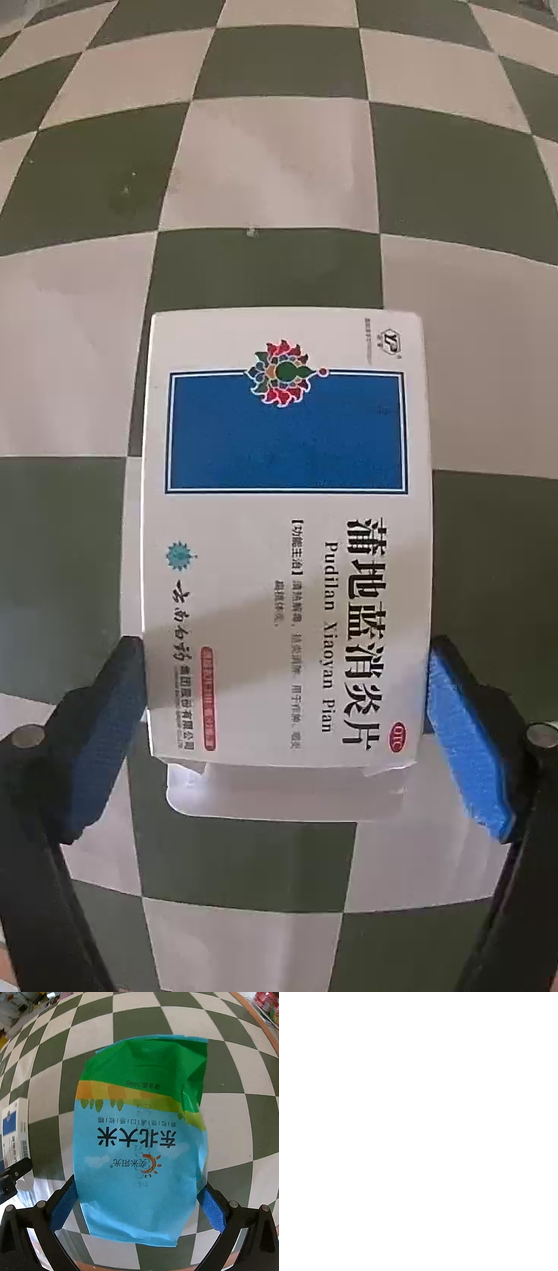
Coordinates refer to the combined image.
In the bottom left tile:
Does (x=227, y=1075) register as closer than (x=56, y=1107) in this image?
Yes

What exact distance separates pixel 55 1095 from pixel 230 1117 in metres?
0.215

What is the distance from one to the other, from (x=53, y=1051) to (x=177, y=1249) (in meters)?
0.347

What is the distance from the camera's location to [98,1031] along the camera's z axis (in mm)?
144

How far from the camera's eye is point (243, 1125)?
119mm

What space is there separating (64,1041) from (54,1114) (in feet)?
0.410

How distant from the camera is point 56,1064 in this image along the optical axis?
150 millimetres

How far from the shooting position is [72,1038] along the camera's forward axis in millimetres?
149

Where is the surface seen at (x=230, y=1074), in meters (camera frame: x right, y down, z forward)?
(0.112, -0.073, 0.124)

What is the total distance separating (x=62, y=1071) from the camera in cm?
14.7

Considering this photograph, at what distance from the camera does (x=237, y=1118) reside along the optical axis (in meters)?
0.120

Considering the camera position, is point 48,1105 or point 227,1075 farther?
point 48,1105

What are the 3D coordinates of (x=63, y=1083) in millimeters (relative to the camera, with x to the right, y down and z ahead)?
(-98, -65, 145)

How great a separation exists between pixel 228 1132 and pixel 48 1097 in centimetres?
23.0

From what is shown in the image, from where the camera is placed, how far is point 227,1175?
0.118m

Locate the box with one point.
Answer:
[12,1129]

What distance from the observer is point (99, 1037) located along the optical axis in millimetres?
143
